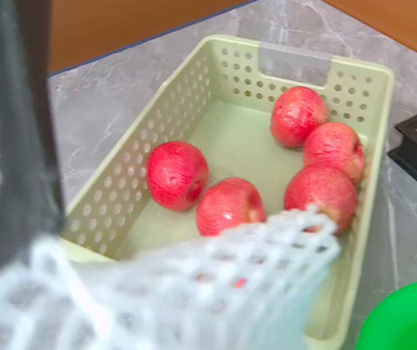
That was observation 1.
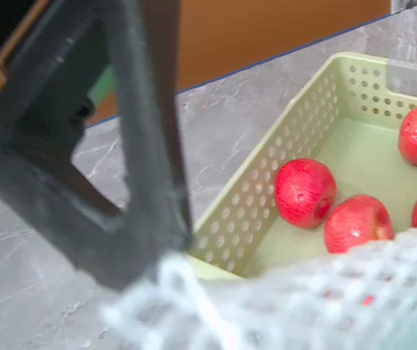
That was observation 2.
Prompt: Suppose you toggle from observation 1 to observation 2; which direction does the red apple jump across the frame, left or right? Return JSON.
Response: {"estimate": "right"}

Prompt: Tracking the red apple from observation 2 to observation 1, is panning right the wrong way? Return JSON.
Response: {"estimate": "yes"}

